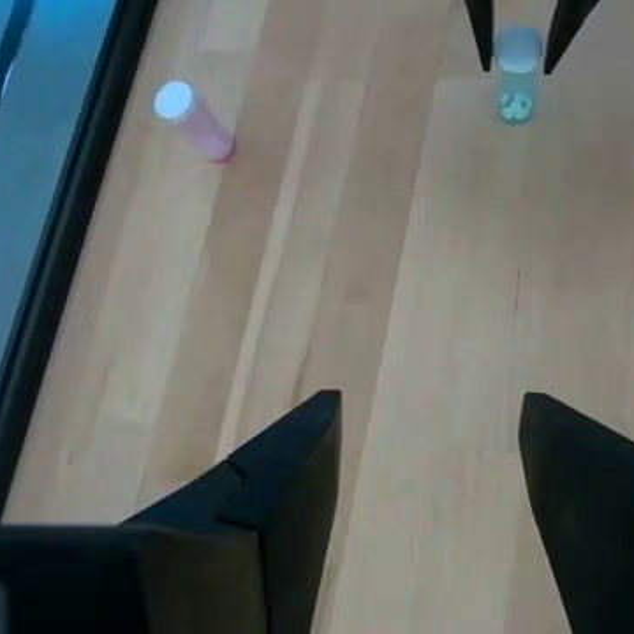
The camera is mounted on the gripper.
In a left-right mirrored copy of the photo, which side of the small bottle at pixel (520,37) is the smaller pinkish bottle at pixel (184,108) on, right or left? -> right
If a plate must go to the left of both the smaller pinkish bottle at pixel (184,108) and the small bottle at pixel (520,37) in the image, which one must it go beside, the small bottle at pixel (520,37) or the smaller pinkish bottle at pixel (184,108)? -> the smaller pinkish bottle
